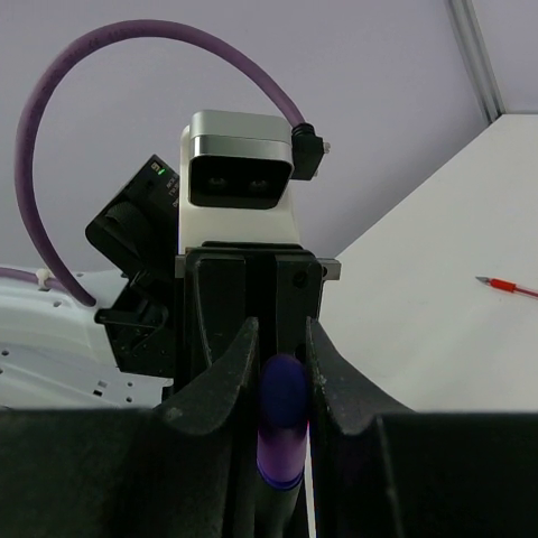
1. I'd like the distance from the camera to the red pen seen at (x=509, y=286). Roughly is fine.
around 51 cm
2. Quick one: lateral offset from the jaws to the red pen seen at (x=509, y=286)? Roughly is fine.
right 26 cm
